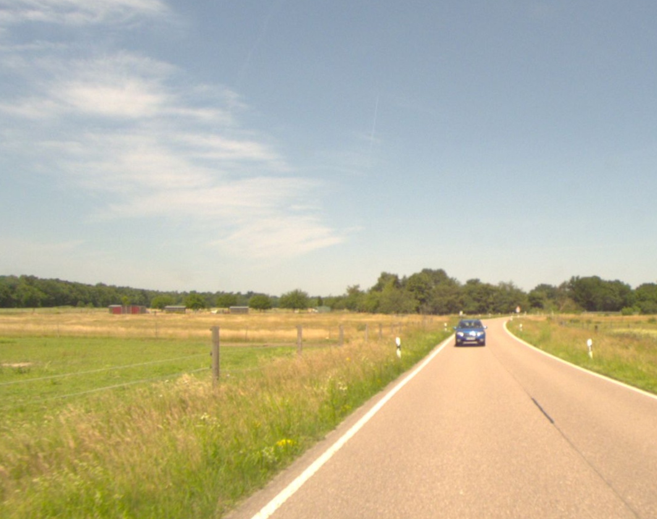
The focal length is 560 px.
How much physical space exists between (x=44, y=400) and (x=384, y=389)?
6.63 meters

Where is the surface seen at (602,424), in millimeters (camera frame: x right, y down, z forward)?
(4441, 2627, 8168)

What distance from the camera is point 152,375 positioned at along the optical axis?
55.1 feet

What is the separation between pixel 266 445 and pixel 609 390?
9.13 m

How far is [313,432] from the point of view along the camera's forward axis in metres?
8.03

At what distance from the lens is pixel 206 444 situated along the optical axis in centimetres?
697

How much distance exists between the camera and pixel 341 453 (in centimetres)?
725

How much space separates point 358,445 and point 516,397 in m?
5.10

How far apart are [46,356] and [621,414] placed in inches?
851

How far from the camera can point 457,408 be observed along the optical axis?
1019 centimetres

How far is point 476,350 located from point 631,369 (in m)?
14.8

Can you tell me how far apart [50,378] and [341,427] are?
10.2 metres

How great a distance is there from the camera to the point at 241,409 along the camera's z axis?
958cm

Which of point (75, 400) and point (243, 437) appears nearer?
point (243, 437)

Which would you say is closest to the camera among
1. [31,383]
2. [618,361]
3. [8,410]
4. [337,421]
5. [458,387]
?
[337,421]

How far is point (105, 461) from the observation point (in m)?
5.87

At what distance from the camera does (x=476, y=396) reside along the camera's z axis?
1173cm

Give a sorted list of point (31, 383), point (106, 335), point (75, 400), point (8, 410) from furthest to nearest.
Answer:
point (106, 335)
point (31, 383)
point (75, 400)
point (8, 410)

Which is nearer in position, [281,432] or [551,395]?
[281,432]

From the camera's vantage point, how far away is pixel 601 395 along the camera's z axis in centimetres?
1170

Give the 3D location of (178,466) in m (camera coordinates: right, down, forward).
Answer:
(-1.51, 2.20, 6.27)

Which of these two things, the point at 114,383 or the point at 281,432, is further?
the point at 114,383

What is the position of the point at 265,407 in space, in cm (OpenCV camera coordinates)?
(-90, 233, 909)
